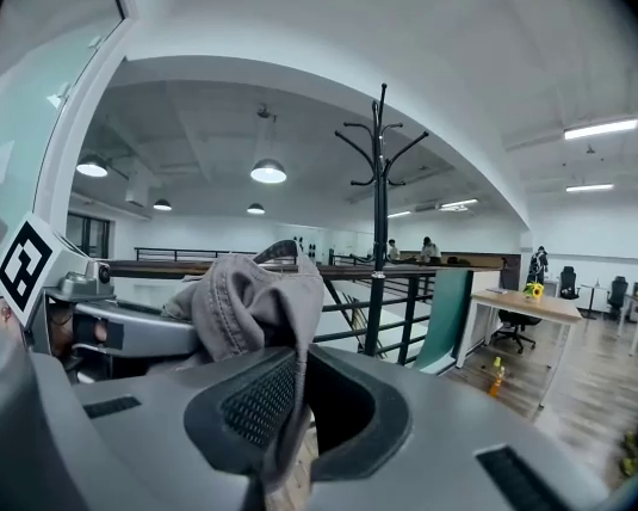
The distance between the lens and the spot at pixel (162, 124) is 82.3 in.
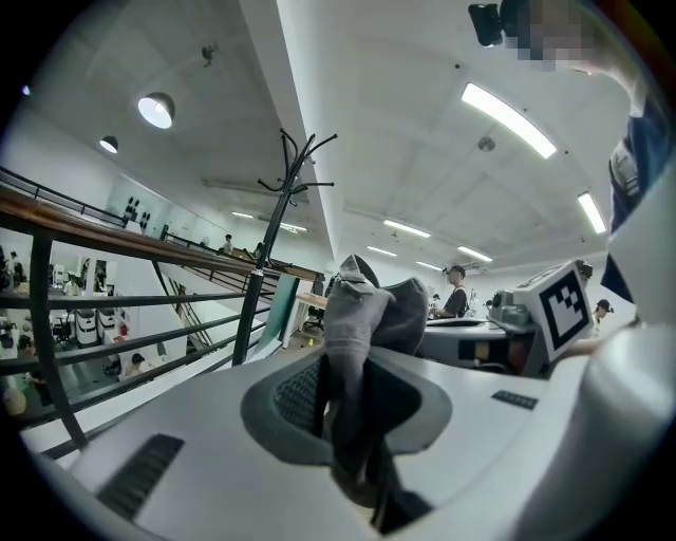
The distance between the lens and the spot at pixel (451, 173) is 94.7 in.
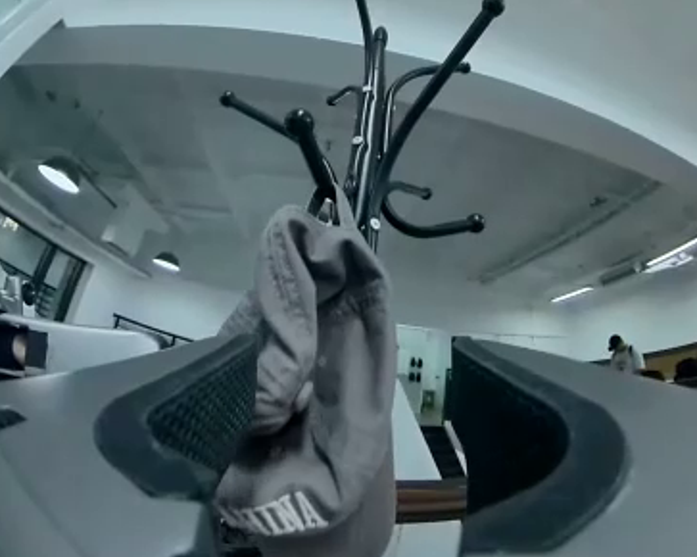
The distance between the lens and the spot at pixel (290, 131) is 7.3 in.
